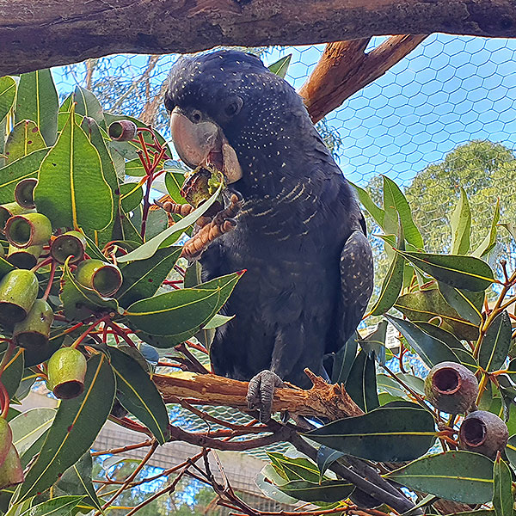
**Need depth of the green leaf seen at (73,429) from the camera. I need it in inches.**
26 inches.

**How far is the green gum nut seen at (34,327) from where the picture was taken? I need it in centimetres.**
59 centimetres.

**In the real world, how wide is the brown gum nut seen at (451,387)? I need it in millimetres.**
37 millimetres.

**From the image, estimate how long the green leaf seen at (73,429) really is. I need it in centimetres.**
11 centimetres.

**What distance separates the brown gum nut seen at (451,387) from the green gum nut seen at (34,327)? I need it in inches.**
12 inches.

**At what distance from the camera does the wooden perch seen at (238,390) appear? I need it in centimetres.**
73 centimetres.

